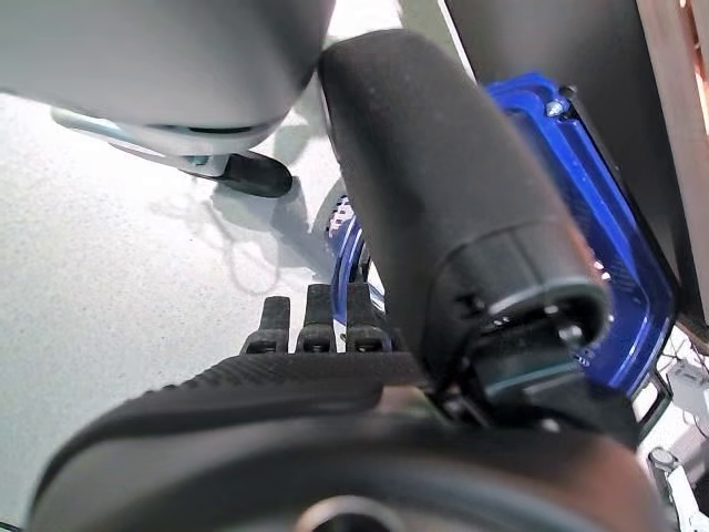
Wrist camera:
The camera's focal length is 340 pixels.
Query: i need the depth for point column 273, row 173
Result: 0.530 m
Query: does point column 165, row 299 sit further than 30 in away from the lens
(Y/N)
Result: N
